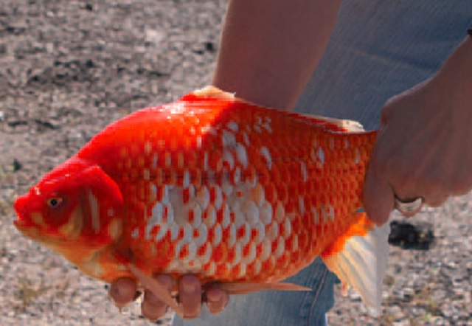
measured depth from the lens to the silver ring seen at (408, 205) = 30.0 inches
